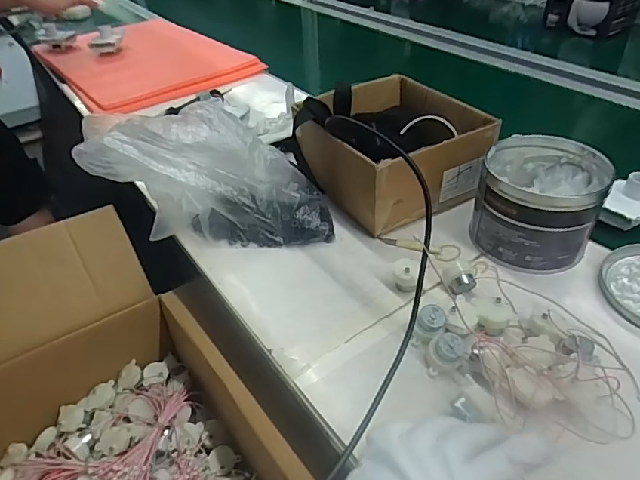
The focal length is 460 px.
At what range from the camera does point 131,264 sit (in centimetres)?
60.5

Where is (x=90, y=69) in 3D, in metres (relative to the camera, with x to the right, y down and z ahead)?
(-0.509, -0.378, 1.017)

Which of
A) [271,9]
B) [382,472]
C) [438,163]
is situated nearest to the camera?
[382,472]

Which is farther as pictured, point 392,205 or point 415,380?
point 392,205

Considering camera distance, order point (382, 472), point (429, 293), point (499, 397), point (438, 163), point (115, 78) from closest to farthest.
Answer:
point (382, 472) → point (499, 397) → point (429, 293) → point (438, 163) → point (115, 78)

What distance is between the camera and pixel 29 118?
1.25m

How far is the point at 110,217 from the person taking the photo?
59.6 centimetres

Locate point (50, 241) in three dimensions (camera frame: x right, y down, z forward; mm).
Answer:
(-332, 1, 564)

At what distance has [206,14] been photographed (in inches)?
103.12

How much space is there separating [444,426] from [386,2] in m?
1.49

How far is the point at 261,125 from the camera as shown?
0.77 metres

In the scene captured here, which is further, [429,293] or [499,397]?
[429,293]

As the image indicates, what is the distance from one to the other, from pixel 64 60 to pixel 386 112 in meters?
0.85

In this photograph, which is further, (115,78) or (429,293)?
(115,78)

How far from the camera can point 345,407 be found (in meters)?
0.39

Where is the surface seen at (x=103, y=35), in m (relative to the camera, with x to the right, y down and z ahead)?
(-0.508, -0.480, 1.074)

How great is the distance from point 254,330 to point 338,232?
0.559 ft

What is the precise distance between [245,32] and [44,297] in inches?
85.24

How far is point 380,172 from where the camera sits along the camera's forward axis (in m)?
0.49

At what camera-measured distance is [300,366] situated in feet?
1.39

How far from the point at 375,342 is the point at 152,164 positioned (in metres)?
0.32

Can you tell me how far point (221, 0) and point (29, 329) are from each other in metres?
2.36

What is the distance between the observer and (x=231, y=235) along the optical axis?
1.849 ft
